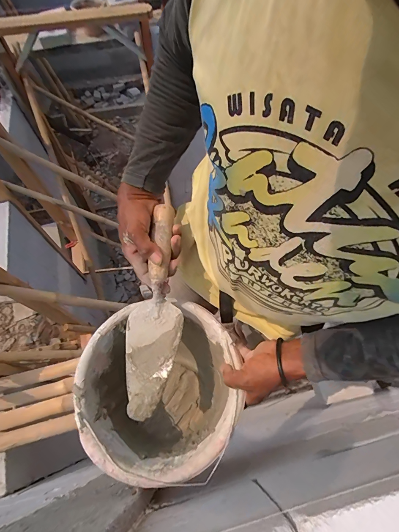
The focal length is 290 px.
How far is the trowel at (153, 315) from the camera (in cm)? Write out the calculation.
Opposite edges: (173, 208), (131, 419)
True span: about 31.9 cm
Span in pixels = sqrt((173 - 131)^2 + (419 - 208)^2) = 215 px
Depth = focal length * true span / span in pixels = 290 * 31.9 / 215 = 43.0 cm
